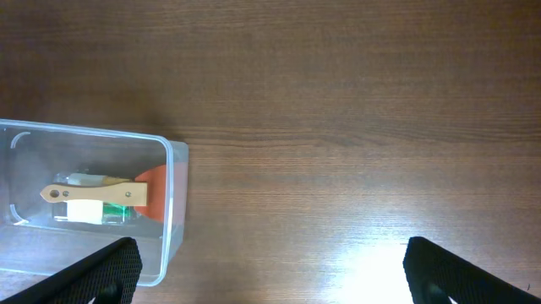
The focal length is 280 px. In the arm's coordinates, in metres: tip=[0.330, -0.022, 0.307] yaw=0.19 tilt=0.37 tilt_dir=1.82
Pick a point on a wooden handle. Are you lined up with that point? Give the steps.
Wooden handle: at (124, 193)
Going straight down, the gripper lands at: (273, 162)
Offset right in the picture ≈ -0.210 m
Offset up in the picture ≈ -0.043 m
Picture right, in the arm's axes = (cos(yaw), sin(yaw)) = (cos(0.19), sin(0.19)) = (0.982, 0.189)
Picture up, in the arm's axes = (-sin(yaw), cos(yaw)) = (-0.189, 0.982)
Move = offset right * picture right + offset up * picture up = -0.210 * (0.982, 0.189) + (-0.043) * (-0.189, 0.982) = (-0.198, -0.082) m
Target = tip + move = (0.330, -0.022) + (-0.198, -0.082) = (0.132, -0.104) m
Distance to move = sqrt((-0.198)^2 + (-0.082)^2) = 0.214 m
Lined up (within 0.02 m)? 0.214 >= 0.02, so no
